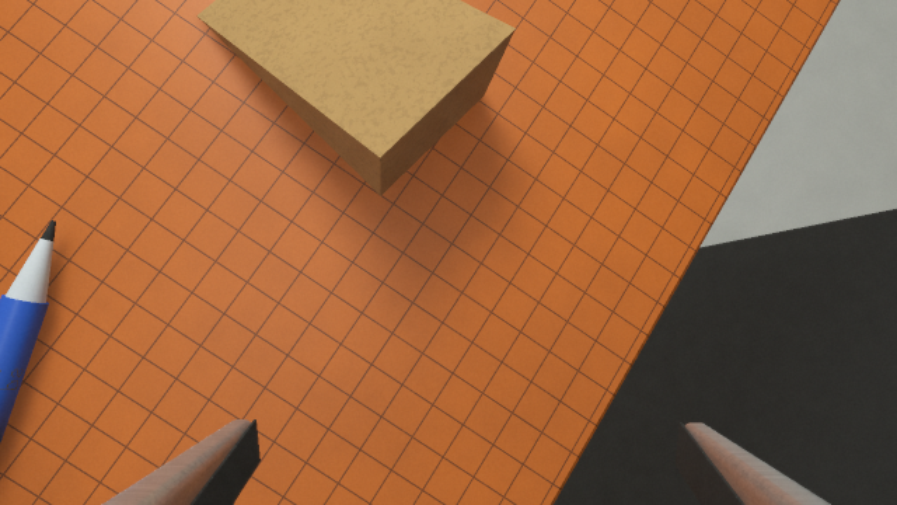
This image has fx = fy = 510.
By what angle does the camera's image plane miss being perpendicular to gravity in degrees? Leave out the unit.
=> 10
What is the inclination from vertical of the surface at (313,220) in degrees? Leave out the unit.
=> 90
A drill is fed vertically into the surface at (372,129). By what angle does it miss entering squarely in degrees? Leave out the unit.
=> 27
